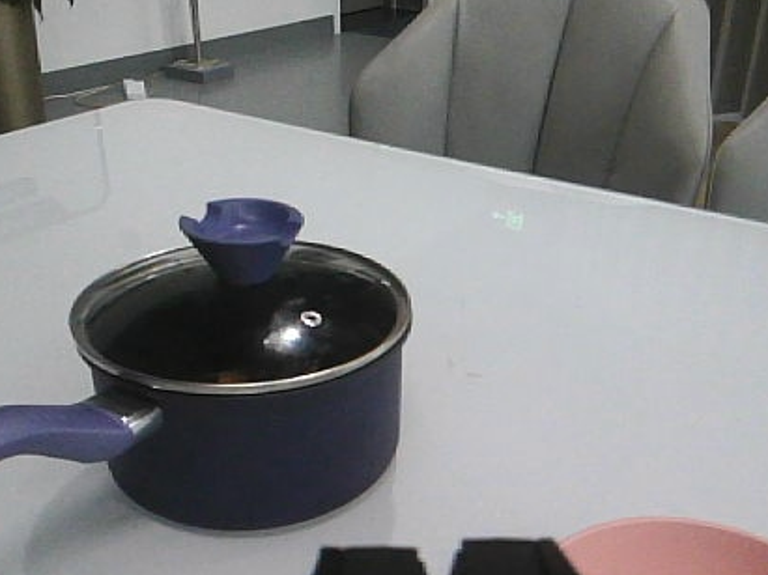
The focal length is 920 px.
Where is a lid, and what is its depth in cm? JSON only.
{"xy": [137, 327], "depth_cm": 46.0}
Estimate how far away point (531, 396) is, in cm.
57.7
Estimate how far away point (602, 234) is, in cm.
82.4
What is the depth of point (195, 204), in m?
0.860
